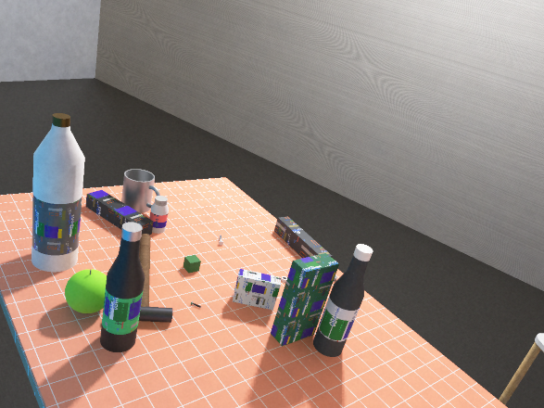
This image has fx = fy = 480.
Query: How do the point at column 346, row 291 and the cube at pixel column 192, row 263 compare, which is closer to the camera?
Result: point at column 346, row 291
Query: Which is further into the scene, the bottle at pixel column 56, row 197 or the point at column 160, row 197?
Result: point at column 160, row 197
Query: How far off is the box at pixel column 304, row 298 from whoever took this picture (inches)? Number only.
Result: 35.0
Query: Need the closer of the point at column 100, row 223 and the point at column 34, row 198 to the camera.
Result: point at column 34, row 198
Query: Depth of the point at column 82, row 282 from the viewer (inches)? Number only.
Result: 33.2
Query: Less than 50 inches from the camera: is that where the point at column 307, row 332 is? Yes or no?
Result: Yes
Query: what is distance of the point at column 105, row 338 to the camera
Give it in inches. Number only.
Result: 31.7
Query: How much distance lies between the point at column 160, row 197 and the bottle at pixel column 56, row 197, point to point (inches)? Number only.
Result: 12.0
